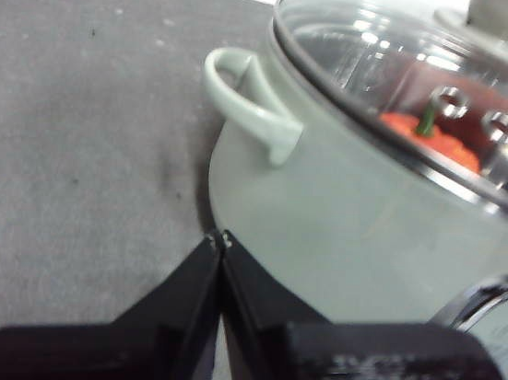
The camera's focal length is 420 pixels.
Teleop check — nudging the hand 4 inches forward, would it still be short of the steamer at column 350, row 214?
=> no
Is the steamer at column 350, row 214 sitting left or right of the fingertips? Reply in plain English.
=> I'm going with right.
